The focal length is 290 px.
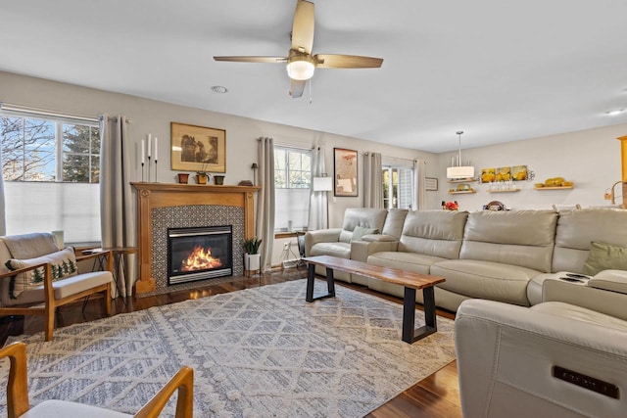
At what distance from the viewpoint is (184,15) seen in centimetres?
219

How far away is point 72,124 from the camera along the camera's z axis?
3.51 meters

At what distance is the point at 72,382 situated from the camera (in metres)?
1.80

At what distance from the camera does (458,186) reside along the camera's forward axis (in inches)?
296

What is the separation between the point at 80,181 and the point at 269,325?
2.93 metres

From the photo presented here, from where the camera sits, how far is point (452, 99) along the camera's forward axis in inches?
157

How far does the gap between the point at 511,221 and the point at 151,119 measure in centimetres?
458

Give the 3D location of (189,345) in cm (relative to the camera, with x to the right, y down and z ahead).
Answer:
(-96, 106, 227)

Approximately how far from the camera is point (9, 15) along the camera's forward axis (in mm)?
2164

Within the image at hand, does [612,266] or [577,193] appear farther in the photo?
[577,193]

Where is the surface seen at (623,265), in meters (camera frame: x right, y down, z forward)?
(2.39, 0.44, 2.25)

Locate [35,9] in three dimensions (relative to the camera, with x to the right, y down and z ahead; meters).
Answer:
(-1.99, -1.43, 2.10)

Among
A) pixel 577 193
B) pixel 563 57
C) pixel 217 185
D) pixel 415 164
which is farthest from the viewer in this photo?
pixel 415 164

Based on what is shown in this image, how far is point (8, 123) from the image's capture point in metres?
3.17

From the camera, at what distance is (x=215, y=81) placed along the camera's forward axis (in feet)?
11.1

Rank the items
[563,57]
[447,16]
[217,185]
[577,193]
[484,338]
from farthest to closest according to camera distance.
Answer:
[577,193], [217,185], [563,57], [447,16], [484,338]

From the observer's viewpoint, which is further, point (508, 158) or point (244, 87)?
point (508, 158)

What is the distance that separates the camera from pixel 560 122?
16.7 ft

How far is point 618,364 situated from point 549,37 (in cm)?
281

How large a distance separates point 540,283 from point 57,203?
5009 millimetres

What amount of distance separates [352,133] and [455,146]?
295 centimetres

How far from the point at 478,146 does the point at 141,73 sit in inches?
278

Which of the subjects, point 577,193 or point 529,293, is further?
point 577,193
